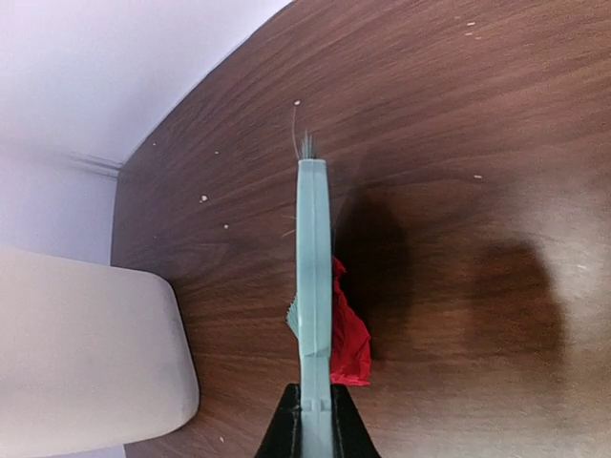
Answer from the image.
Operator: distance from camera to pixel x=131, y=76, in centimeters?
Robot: Maybe 37.9 cm.
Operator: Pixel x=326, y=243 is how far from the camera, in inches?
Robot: The camera is 3.6 in from pixel x=326, y=243.
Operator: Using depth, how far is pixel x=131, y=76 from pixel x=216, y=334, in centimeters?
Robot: ~37.0 cm
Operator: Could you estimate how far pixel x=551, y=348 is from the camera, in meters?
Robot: Pixel x=551, y=348 sits about 0.112 m away.
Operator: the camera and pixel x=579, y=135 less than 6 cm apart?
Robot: No
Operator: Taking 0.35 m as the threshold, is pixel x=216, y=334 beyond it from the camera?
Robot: No
